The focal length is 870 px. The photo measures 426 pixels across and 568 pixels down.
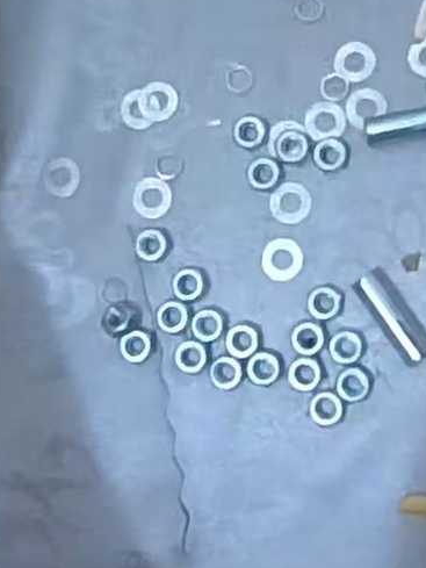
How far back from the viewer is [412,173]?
1.104 feet

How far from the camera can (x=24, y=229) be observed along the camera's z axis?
36.5 centimetres

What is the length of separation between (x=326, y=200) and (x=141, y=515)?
143 millimetres

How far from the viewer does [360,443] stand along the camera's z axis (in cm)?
32.9

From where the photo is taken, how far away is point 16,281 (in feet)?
1.192

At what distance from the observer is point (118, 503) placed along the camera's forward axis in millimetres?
347

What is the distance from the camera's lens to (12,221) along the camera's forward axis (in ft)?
1.202

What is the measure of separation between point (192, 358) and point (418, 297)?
91mm

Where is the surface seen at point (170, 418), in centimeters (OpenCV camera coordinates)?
(-1.6, 5.3, 34.6)

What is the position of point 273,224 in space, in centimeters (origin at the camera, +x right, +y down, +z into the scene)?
(2.4, -2.4, 34.5)

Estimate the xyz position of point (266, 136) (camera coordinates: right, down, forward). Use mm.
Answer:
(21, -59, 346)

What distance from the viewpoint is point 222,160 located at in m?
0.350

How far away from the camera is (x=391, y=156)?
1.109ft

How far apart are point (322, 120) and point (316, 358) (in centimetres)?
9.4

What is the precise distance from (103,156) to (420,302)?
0.462ft

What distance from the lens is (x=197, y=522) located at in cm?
34.1

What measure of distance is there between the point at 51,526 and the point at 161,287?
0.340 ft

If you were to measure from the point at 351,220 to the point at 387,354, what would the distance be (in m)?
0.054
